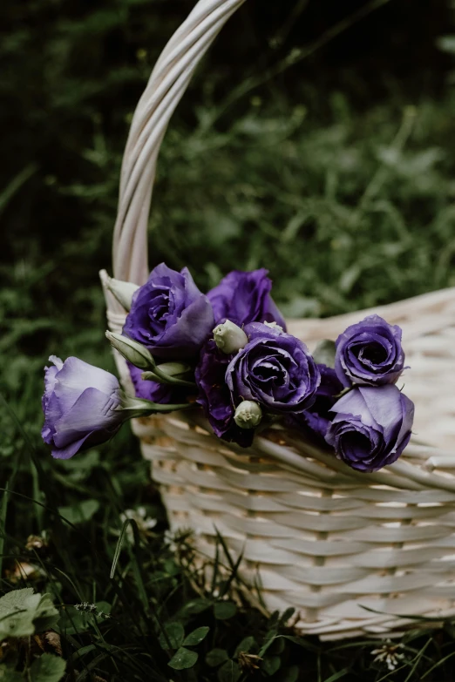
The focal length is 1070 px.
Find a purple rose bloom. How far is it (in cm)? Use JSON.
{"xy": [219, 395], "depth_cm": 69.5}
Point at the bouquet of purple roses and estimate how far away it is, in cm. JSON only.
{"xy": [235, 371], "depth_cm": 67.3}
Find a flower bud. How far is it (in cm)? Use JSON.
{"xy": [132, 350], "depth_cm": 68.1}
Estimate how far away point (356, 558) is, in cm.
77.0
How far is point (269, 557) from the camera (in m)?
0.787
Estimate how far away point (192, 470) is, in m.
0.801
